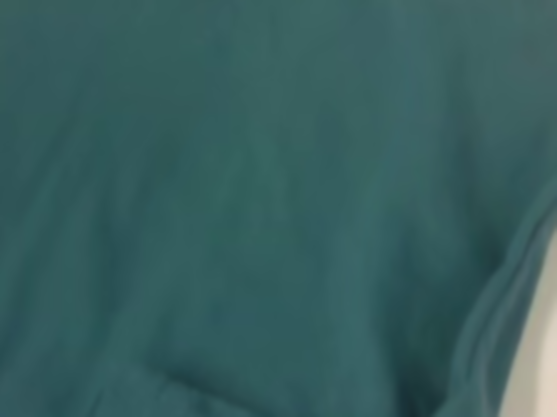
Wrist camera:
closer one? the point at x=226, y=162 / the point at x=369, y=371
In this photo, of the point at x=226, y=162 and the point at x=369, y=371, the one closer to the camera is the point at x=369, y=371.

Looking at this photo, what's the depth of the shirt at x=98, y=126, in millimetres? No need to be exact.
The camera depth at the shirt at x=98, y=126 is 298 mm.

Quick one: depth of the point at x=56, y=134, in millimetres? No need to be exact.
The distance from the camera to the point at x=56, y=134 is 297 mm.

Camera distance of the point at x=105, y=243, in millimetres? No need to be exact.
The estimated depth of the point at x=105, y=243 from the camera is 266 mm.

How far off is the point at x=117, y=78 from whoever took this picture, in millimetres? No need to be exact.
Measured from the camera, the point at x=117, y=78 is 313 mm away.

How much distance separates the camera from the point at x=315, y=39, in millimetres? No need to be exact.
The photo places the point at x=315, y=39 at a depth of 323 mm.

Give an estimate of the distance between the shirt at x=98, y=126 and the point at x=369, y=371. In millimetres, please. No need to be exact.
Between the shirt at x=98, y=126 and the point at x=369, y=371, the distance is 121 mm.

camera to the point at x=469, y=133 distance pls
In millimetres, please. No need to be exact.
The point at x=469, y=133 lies at roughly 291 mm from the camera.

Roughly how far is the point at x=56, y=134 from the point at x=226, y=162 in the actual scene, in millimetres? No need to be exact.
From the point at x=56, y=134 to the point at x=226, y=162 it is 57 mm.

